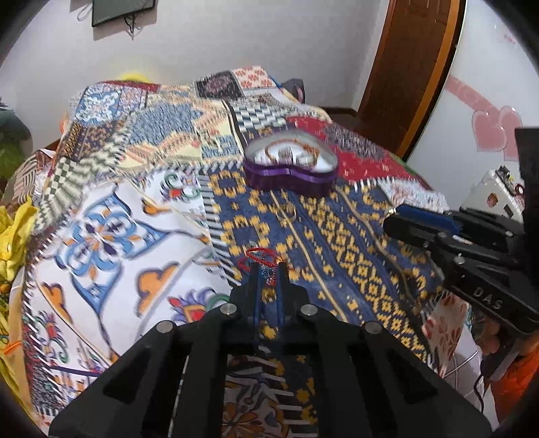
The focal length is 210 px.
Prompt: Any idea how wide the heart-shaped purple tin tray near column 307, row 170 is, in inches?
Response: Approx. 3.7 inches.

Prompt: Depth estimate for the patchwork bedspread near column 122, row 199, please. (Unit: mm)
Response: Approx. 157 millimetres.

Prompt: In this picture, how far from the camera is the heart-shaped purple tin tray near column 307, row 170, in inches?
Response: Approx. 7.4 inches.

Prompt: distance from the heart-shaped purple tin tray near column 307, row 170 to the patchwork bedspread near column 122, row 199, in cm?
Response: Approx. 17.8 centimetres.

